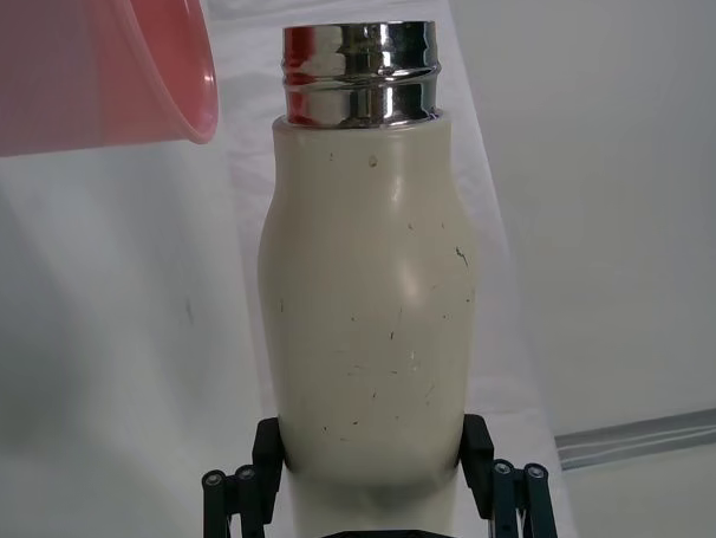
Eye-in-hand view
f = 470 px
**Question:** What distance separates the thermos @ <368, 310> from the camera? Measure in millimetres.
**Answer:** 117 millimetres

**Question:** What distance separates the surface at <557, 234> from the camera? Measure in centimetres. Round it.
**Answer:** 68 centimetres

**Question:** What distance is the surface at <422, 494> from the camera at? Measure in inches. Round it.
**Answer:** 6 inches

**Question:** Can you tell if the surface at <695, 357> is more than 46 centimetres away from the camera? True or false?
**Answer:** true

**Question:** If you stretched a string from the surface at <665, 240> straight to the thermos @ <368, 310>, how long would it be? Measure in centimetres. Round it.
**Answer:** 73 centimetres

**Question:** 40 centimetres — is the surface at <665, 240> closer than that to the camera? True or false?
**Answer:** false

